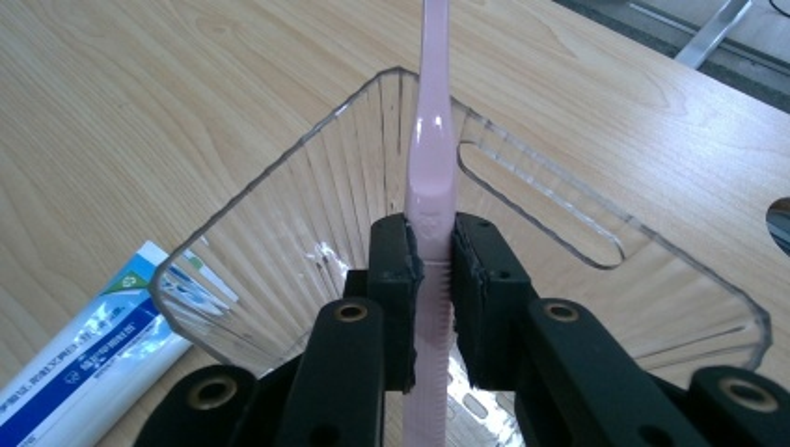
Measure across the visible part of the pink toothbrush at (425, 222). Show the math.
Physical span ≈ 1.0 cm
Opposite edges: (408, 222), (453, 224)
Apparent span = √((453 - 408)² + (224 - 222)²) = 45 px
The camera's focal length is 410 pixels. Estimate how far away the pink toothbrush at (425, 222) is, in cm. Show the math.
Distance = focal length · physical span / apparent span = 410 · 1.0 / 45 = 9.1 cm
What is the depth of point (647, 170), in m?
0.244
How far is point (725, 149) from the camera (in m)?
0.251
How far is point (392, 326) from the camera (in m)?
0.076
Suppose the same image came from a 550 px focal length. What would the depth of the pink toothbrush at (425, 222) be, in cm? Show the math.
Distance = focal length · physical span / apparent span = 550 · 1.0 / 45 = 12.2 cm
